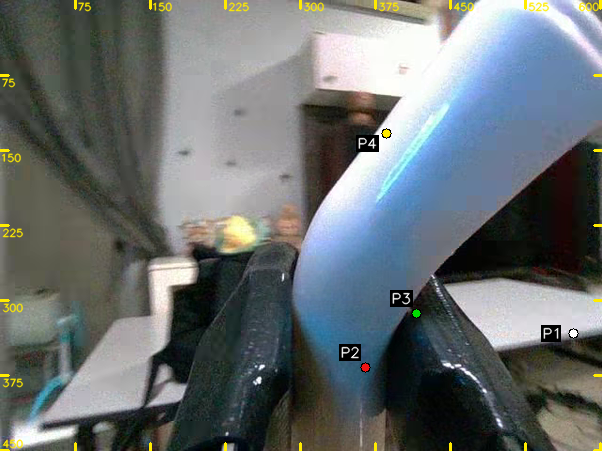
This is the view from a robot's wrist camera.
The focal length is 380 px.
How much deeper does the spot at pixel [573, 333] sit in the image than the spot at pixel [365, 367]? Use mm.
807
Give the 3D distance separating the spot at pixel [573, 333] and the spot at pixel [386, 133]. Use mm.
1051
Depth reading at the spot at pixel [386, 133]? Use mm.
62
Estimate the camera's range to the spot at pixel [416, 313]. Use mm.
67
